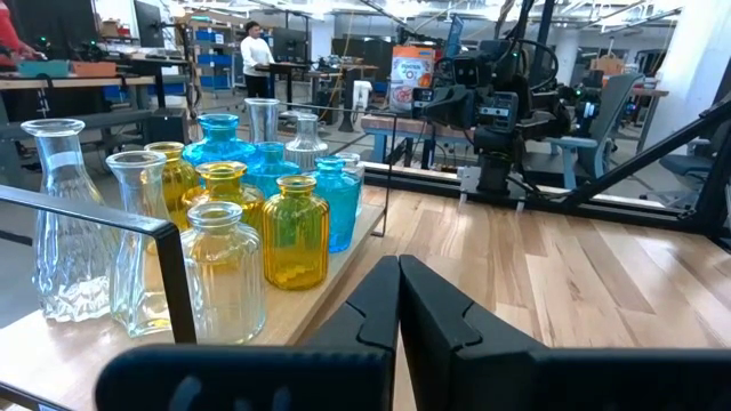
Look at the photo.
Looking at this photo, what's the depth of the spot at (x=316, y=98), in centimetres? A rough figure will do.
476
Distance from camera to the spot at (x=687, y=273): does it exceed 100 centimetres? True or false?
False.
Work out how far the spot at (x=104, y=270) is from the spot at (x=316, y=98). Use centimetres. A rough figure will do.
471
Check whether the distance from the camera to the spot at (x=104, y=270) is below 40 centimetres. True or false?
True.
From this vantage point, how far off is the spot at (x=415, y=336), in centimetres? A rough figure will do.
8
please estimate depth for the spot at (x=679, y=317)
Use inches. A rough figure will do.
16
